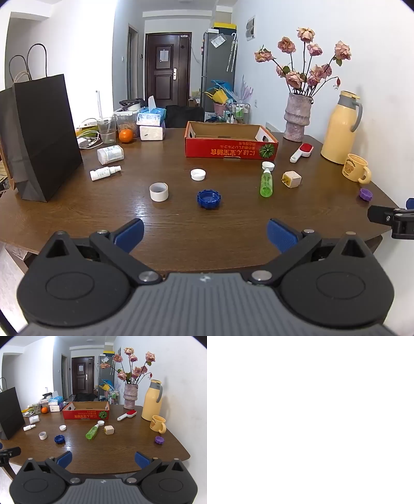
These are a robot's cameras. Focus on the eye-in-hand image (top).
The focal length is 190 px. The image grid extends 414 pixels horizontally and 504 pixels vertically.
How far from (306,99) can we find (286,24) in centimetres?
105.3

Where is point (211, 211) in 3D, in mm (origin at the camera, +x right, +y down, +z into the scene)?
(11, 86, 426)

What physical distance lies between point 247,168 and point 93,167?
1.671 ft

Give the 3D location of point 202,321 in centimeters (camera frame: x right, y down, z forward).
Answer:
(-0.1, 3.9, 3.9)

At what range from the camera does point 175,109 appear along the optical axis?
81.09 inches

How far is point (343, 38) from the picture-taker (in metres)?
0.651

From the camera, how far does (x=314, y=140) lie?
3.158ft

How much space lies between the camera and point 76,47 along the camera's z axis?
203.4 cm

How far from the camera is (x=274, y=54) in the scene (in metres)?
1.543

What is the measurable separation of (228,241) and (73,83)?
3.323 metres

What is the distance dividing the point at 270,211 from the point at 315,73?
63.6cm

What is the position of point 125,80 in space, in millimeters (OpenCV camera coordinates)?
(-1536, -1756, 3172)

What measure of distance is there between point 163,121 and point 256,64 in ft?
5.976

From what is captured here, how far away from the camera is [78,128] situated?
0.776 meters

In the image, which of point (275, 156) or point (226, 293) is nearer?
point (226, 293)

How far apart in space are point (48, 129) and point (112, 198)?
0.281m

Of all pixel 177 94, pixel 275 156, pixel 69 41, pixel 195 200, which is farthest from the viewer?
pixel 177 94

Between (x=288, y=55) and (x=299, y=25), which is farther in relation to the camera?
(x=288, y=55)

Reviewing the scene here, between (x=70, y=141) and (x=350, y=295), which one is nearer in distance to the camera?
(x=350, y=295)

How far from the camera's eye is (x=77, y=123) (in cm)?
266.6

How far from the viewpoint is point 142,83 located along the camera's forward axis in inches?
168.29

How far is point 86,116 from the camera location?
2633 mm

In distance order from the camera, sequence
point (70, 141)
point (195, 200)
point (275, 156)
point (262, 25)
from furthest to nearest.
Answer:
point (262, 25)
point (275, 156)
point (70, 141)
point (195, 200)
